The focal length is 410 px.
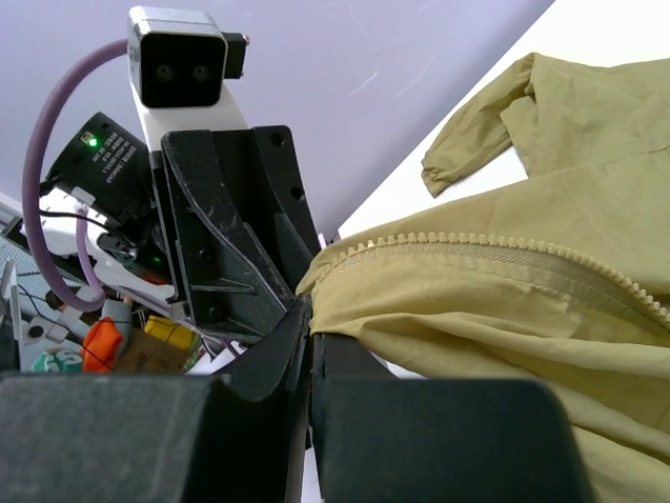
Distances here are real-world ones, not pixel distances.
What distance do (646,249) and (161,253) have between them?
370mm

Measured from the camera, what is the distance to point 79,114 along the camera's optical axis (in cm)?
63.5

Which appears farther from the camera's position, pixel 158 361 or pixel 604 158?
pixel 158 361

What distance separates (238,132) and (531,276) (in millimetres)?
159

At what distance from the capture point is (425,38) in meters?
0.689

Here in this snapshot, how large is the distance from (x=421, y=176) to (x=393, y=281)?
0.560m

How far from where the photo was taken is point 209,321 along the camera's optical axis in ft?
0.665

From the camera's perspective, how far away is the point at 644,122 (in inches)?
14.87

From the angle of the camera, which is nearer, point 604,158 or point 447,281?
point 447,281

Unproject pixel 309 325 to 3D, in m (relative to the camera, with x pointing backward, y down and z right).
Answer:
(-0.112, 0.020, -0.007)

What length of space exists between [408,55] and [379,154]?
0.173 meters

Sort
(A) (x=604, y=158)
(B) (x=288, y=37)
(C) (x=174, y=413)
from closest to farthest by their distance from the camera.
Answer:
(C) (x=174, y=413), (A) (x=604, y=158), (B) (x=288, y=37)

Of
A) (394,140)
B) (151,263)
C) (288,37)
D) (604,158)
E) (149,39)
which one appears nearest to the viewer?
(149,39)

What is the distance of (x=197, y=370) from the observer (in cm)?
93.4

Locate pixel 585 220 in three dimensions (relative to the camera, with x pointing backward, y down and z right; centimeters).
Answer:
(-34.4, -2.6, 21.1)

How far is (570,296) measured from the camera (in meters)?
0.163

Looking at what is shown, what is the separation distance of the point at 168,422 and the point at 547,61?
1.890ft

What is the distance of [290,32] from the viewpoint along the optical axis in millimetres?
656

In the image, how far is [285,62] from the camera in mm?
676

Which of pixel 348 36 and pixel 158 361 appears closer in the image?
pixel 348 36

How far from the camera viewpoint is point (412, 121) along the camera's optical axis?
2.470ft

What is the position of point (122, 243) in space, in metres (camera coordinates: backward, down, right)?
(-0.320, -0.006, -0.166)

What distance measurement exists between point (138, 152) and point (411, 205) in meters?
0.442
